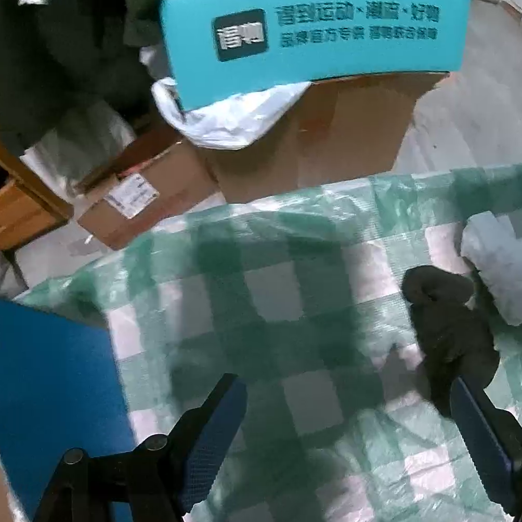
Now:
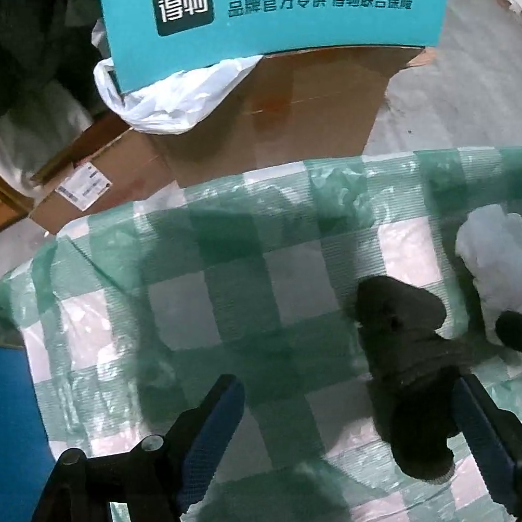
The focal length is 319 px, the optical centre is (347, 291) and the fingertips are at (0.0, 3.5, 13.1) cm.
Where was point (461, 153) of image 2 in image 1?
[486, 170]
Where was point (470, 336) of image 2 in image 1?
[488, 316]
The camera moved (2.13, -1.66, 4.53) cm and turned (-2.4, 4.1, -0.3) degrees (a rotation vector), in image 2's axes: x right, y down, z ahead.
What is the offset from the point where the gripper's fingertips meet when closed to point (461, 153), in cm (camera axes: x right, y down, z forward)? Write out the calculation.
Match in image 1: (486, 170)
Lens distortion: too large to triangulate
Depth: about 16.4 cm
Right of the camera: about 6.6 cm
Down from the camera: about -8.0 cm
From the fingertips = (right, down, depth) - fingertips = (6.6, -8.0, 16.4) - (0.0, 3.5, 13.1) = (6.6, -11.5, 3.3) cm
If I closed now, would that point be between the fingertips? no
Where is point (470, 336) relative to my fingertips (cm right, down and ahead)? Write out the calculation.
Match in image 1: (488, 316)
Lens distortion: significant, but it mostly cancels in the depth
Without the rotation = (488, 316) rotated by (2.4, -4.1, 0.3) degrees = (461, 303)
Shift in y = 303 - 336 = -33 px
Pixels from centre = 303 - 291 = 12 px
Depth = (focal length * move down - pixels from centre * move ahead) / shift = (319 * (-1.66) - 12 * 4.53) / (-33) = (-529.54 - 54.36) / (-33) = -583.9 / (-33) = 17.7 cm
Right of the camera: about 7.3 cm
Down from the camera: about 2.6 cm
From the fingertips = (right, down, depth) - fingertips = (7.3, 2.6, 17.7) - (0.0, 3.5, 13.1) = (7.3, -0.9, 4.6) cm
If I closed now, would that point be between the fingertips? no
